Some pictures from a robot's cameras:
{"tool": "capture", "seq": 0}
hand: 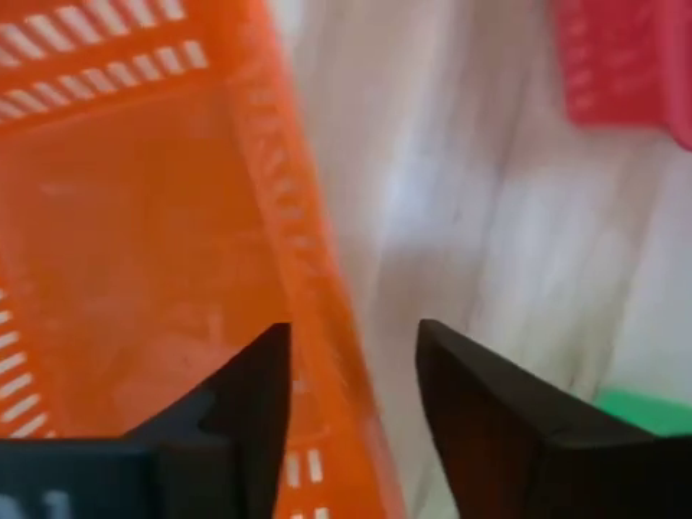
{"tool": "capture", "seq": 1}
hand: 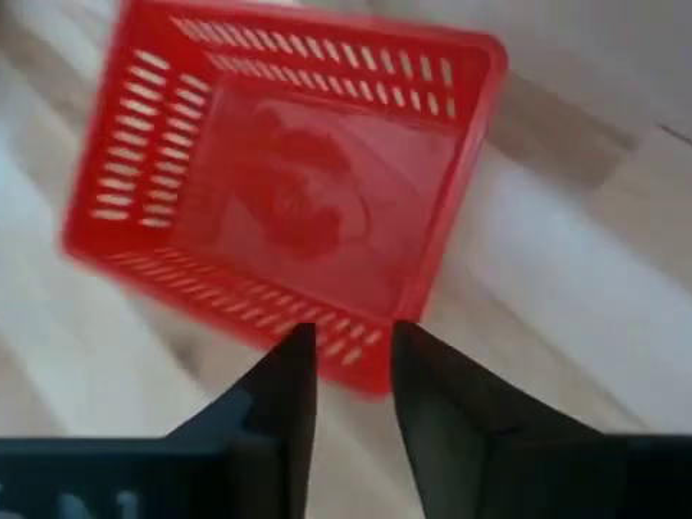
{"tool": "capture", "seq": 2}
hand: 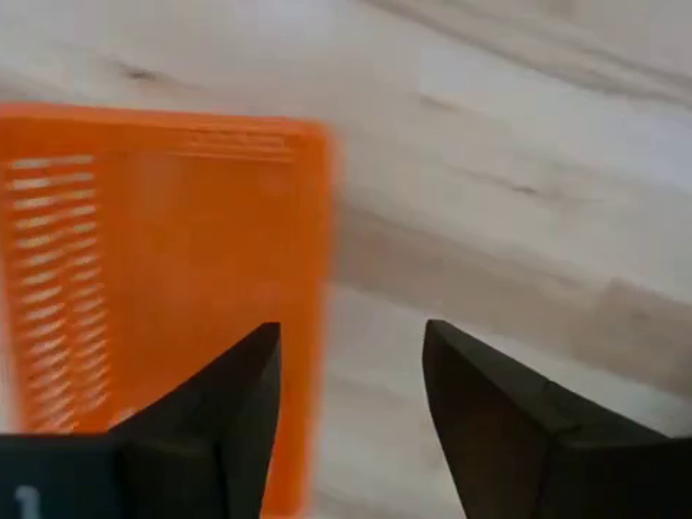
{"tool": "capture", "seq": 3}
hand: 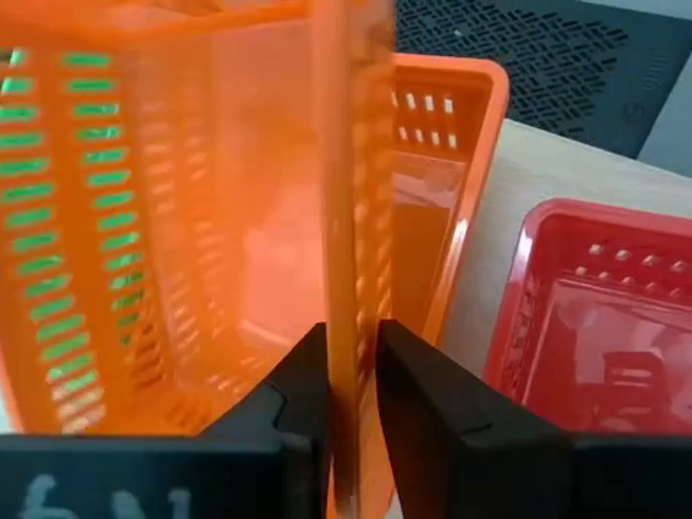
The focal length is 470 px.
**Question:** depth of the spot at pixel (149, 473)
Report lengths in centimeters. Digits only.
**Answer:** 3

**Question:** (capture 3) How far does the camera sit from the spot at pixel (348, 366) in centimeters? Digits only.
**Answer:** 8

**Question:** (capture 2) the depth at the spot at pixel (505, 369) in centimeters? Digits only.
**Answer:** 8

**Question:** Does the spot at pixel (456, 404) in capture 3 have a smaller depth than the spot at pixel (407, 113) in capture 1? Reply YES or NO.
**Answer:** YES.

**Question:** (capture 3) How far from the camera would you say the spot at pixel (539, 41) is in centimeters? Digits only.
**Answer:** 64

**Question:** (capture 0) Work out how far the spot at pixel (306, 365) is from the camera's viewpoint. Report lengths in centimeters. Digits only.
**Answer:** 15

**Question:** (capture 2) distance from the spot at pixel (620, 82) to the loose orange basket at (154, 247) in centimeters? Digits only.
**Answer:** 21

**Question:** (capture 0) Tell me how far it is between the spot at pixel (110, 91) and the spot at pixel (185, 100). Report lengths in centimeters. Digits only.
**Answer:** 2

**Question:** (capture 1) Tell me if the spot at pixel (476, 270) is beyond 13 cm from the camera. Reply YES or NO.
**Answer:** YES.

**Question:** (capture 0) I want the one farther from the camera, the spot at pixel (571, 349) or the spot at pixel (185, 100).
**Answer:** spot at pixel (571, 349)

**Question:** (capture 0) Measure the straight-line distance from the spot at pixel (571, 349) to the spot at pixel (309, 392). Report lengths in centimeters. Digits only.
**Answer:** 10

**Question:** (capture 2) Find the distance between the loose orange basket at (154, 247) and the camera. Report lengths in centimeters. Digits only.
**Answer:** 20

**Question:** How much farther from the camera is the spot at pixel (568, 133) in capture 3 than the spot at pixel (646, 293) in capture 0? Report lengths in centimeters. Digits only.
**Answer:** 43

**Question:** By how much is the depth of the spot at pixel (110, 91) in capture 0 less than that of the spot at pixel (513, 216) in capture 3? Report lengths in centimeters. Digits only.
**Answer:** 8

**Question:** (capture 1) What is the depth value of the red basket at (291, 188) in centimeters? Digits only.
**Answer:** 22

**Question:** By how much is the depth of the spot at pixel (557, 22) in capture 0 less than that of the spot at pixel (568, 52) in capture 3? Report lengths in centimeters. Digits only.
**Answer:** 46

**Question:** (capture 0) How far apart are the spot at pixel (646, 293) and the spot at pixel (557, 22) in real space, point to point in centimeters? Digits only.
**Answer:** 10

